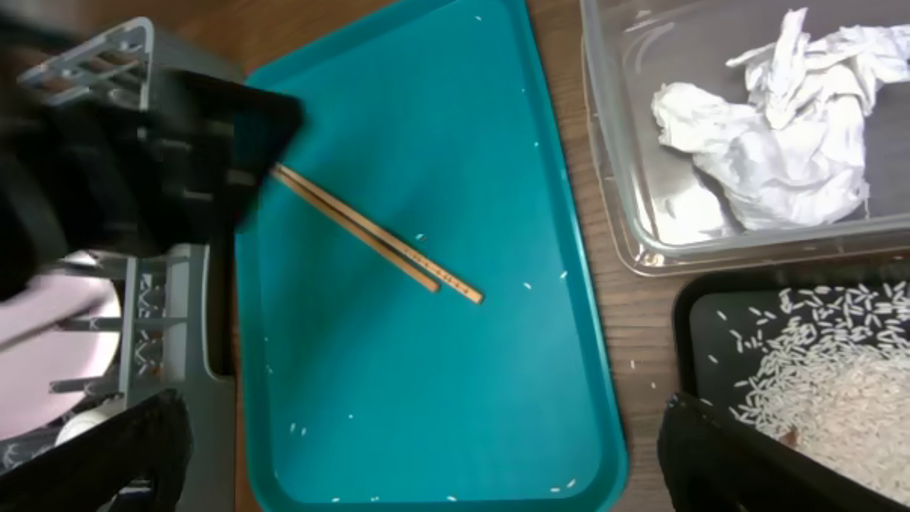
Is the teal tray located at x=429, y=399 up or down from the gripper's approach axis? down
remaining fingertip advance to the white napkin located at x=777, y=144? 0.187 meters
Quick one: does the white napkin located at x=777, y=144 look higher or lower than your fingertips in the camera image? higher
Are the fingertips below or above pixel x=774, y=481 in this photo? above
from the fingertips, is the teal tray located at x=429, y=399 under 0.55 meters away yes
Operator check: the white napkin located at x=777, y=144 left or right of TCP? right
